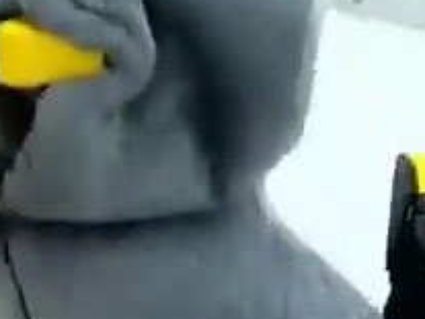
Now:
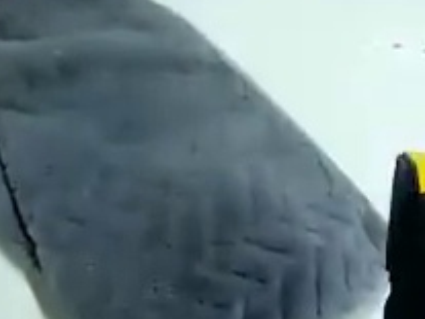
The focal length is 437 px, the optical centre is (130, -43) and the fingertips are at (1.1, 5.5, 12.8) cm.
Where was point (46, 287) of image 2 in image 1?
out of view
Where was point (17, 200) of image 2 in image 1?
[24, 299]
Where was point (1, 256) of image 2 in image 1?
out of view
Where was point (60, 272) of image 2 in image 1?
out of view
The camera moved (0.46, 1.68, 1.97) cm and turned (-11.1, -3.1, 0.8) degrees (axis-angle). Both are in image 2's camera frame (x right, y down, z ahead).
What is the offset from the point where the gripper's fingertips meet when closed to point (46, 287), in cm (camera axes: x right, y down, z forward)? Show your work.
Match in image 1: out of view, so can't triangulate
Depth by eye ≈ 14.5 cm
Right of the camera ≈ -3.6 cm
Down from the camera ≈ 14.1 cm
Offset = (right, down, depth) − fingertips = (-3.6, 14.1, 14.5) − (1.1, 5.5, 12.8) = (-4.7, 8.6, 1.7) cm
Between the fingers? no
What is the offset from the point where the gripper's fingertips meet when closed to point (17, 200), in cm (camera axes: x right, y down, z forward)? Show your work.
Match in image 1: (24, 299)
Lens distortion: too large to triangulate
Depth by eye ≈ 18.2 cm
Right of the camera ≈ -5.5 cm
Down from the camera ≈ 11.7 cm
Offset = (right, down, depth) − fingertips = (-5.5, 11.7, 18.2) − (1.1, 5.5, 12.8) = (-6.6, 6.2, 5.4) cm
Between the fingers? no
